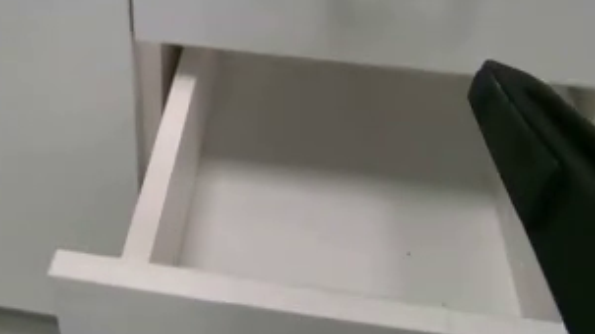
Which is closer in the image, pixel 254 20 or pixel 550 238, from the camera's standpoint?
pixel 550 238

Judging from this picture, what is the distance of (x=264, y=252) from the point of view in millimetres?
573

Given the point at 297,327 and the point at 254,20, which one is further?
the point at 254,20

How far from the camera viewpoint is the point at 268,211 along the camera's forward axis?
1.980 feet

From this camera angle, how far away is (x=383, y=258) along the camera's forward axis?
58.8cm

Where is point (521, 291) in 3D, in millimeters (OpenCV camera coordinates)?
(178, 101, 574)

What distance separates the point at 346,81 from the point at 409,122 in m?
0.082

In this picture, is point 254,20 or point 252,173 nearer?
point 254,20

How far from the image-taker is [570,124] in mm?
116

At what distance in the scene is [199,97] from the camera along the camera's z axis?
546mm

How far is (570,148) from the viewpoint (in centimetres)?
11.4

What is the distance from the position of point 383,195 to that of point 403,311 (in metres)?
0.289

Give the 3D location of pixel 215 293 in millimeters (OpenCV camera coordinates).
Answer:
(-44, 66, 341)

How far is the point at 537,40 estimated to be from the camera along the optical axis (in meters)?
0.478

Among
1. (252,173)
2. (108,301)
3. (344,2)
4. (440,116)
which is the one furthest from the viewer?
(440,116)

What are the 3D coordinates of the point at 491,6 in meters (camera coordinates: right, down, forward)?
(0.128, -0.109, 0.459)

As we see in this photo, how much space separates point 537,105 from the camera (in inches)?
4.84

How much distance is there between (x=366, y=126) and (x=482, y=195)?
0.129m

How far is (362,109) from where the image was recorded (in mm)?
706

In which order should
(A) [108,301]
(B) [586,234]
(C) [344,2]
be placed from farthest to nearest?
(C) [344,2], (A) [108,301], (B) [586,234]

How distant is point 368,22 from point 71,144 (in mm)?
274

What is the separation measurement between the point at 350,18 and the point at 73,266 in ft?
0.836

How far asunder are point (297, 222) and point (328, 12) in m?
0.212
